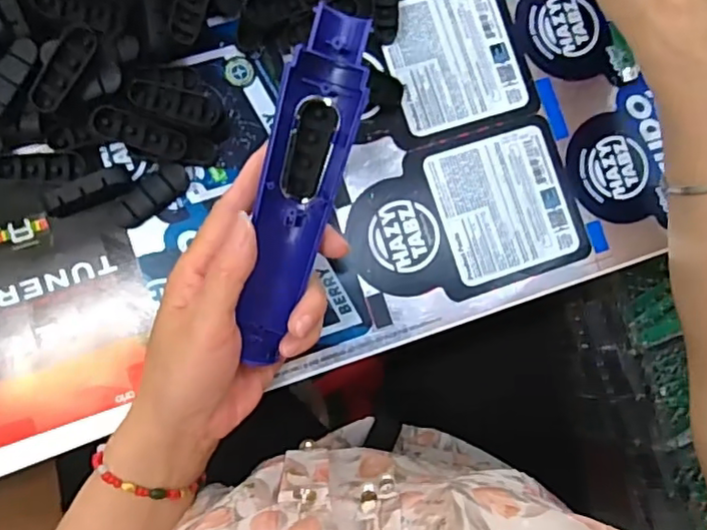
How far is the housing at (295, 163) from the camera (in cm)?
30.7
